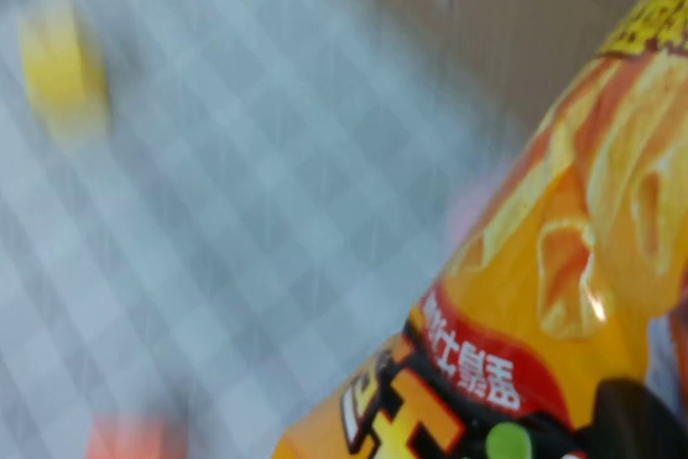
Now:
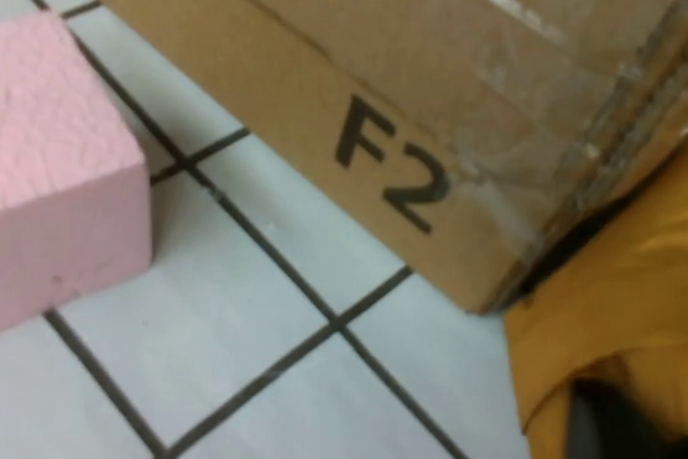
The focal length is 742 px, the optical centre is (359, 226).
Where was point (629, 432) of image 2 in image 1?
on the gripper
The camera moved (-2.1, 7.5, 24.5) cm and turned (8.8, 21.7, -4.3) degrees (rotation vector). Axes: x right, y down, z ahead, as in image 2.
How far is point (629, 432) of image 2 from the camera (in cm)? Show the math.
In image 1: it moves with the camera, so can't triangulate
Depth: about 9.6 cm
